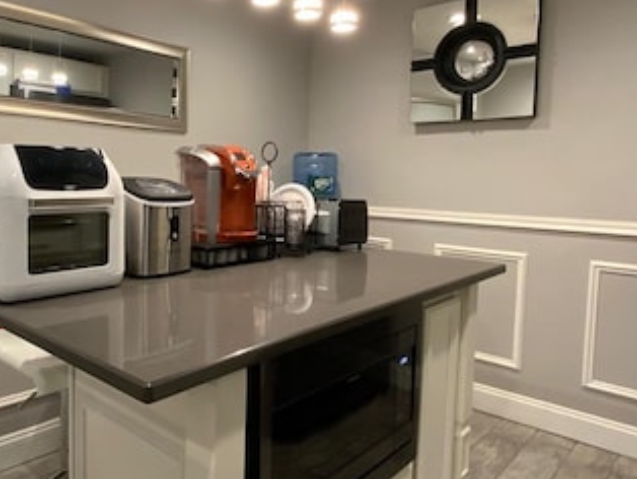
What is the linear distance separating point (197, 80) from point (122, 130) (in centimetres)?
60

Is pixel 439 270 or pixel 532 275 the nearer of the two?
pixel 439 270

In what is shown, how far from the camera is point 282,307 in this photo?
1.24 m

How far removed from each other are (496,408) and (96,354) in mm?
2713

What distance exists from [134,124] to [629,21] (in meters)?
2.38

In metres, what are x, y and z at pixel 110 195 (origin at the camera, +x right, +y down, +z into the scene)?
(-0.56, -0.12, 1.29)

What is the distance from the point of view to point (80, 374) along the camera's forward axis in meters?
1.25

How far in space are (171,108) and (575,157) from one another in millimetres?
2053

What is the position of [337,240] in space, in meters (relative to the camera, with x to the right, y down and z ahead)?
(0.05, 0.00, 2.11)

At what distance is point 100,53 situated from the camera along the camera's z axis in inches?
89.7

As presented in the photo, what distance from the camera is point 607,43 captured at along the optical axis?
2.70 m

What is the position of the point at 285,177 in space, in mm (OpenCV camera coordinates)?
(-273, -446, 3626)

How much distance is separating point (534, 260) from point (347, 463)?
190 cm

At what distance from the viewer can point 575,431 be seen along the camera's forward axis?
9.57 ft

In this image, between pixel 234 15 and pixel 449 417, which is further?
pixel 234 15

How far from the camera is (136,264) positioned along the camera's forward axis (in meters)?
1.44

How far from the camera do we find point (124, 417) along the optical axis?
3.76 ft

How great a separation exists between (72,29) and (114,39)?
0.23 metres

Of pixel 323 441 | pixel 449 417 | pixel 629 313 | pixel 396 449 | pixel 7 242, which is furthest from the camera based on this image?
pixel 629 313

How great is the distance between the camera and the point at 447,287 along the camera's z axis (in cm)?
160

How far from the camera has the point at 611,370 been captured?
282 cm

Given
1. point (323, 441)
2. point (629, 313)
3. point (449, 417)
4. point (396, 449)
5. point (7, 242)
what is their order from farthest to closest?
point (629, 313)
point (449, 417)
point (396, 449)
point (323, 441)
point (7, 242)

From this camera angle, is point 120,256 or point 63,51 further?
point 63,51
